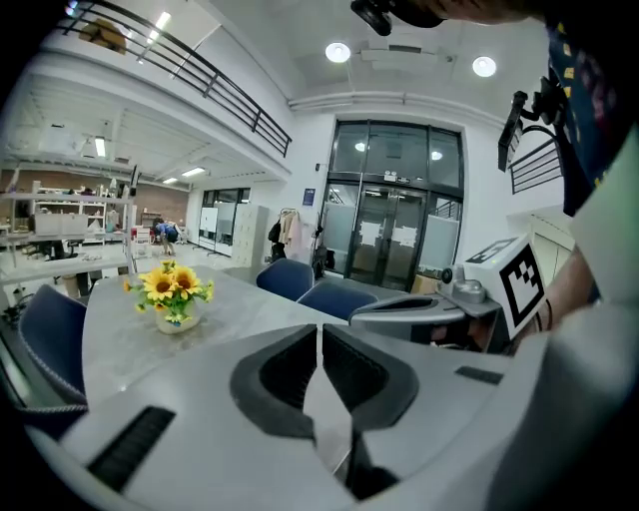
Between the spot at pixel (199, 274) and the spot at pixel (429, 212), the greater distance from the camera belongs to the spot at pixel (429, 212).
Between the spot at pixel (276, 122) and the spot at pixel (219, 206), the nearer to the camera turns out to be the spot at pixel (276, 122).
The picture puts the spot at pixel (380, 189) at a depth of 3.47 m.
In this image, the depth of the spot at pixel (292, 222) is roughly 3.40 m.
